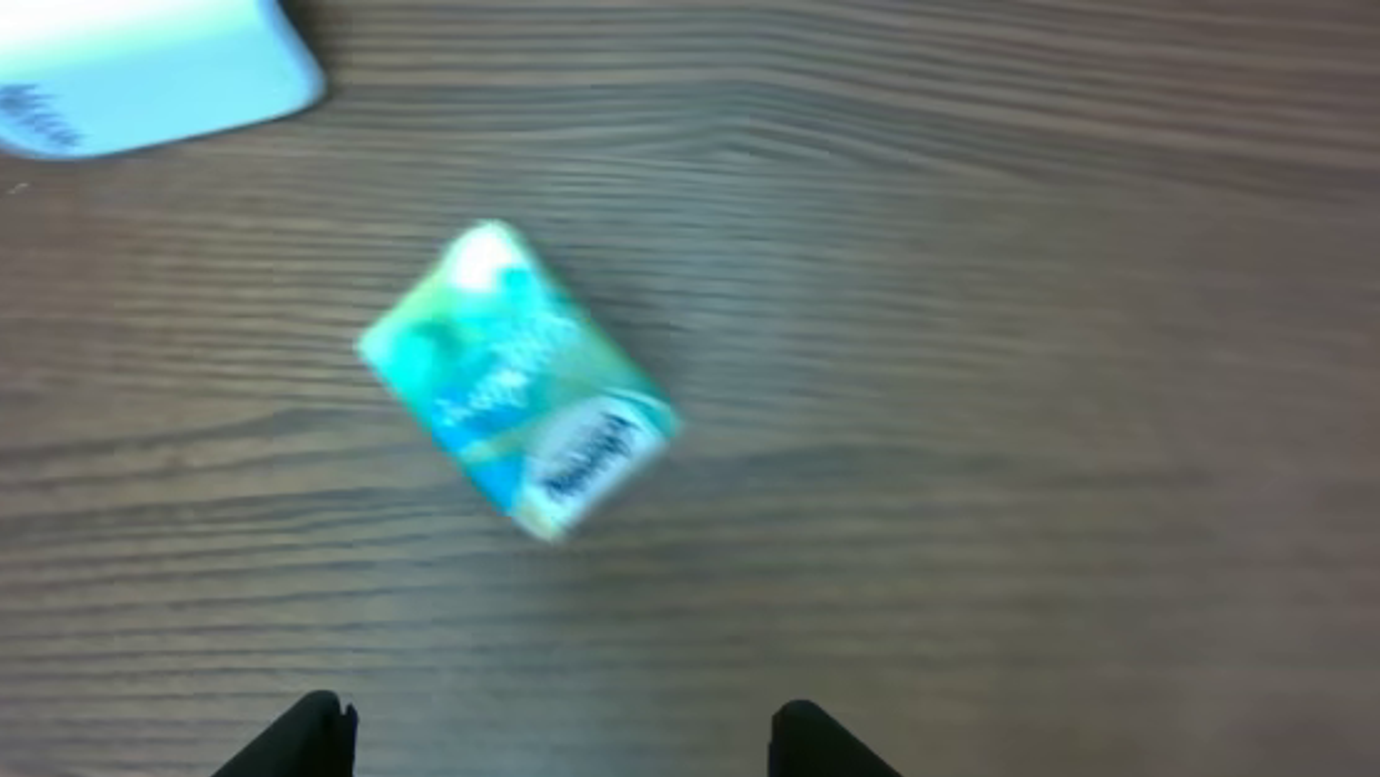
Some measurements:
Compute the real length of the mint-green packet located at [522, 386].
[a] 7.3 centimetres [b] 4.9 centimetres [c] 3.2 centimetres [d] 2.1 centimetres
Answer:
[a] 7.3 centimetres
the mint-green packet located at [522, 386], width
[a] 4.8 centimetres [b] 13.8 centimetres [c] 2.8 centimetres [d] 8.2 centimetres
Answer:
[a] 4.8 centimetres
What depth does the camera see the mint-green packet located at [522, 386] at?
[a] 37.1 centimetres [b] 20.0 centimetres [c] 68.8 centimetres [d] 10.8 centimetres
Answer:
[b] 20.0 centimetres
